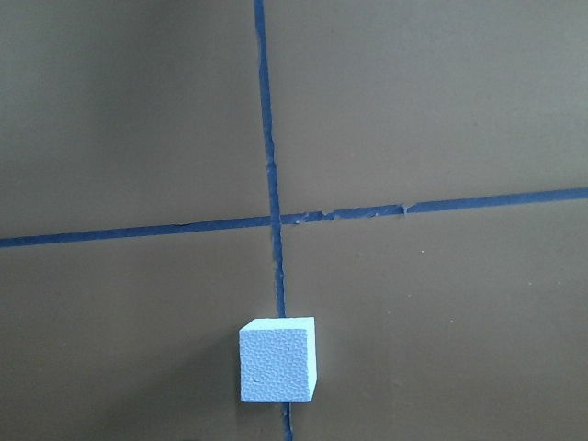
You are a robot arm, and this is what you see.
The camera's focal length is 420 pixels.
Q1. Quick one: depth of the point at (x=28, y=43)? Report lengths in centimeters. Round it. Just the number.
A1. 47

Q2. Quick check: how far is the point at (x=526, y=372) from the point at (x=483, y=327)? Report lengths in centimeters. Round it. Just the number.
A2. 5

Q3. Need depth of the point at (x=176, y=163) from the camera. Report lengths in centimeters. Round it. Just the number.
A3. 44

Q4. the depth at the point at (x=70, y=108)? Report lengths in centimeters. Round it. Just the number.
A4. 46

